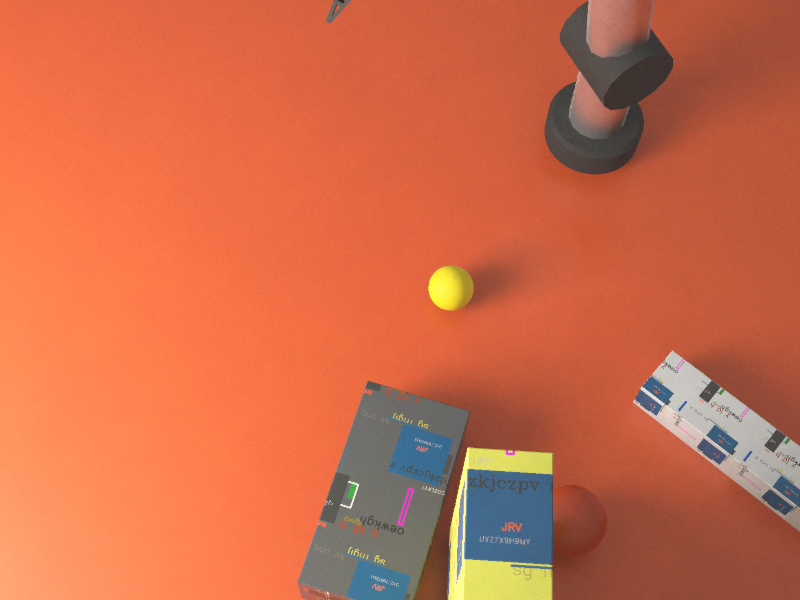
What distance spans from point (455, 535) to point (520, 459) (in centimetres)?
12.3

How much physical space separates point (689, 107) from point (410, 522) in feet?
1.690

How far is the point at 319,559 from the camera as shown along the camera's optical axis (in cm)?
89.1

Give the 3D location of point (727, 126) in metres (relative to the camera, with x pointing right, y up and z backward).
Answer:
(0.318, 0.168, -1.142)

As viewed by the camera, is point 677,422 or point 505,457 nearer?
point 505,457

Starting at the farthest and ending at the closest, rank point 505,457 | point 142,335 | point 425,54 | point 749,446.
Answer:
point 425,54 > point 142,335 > point 749,446 > point 505,457

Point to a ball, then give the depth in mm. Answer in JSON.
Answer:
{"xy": [451, 288], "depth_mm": 1018}

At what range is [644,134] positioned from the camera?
1.136m

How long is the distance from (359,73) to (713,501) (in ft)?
1.727

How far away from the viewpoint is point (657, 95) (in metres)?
1.156

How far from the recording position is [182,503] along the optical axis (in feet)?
3.182

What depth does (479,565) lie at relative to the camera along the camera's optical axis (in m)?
0.737

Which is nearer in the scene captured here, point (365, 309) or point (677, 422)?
point (677, 422)

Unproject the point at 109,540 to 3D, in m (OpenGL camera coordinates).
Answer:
(-0.236, -0.195, -0.955)

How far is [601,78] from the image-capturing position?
3.241ft

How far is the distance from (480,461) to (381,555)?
6.64 inches

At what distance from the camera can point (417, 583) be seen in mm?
885

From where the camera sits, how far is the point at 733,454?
3.144 ft
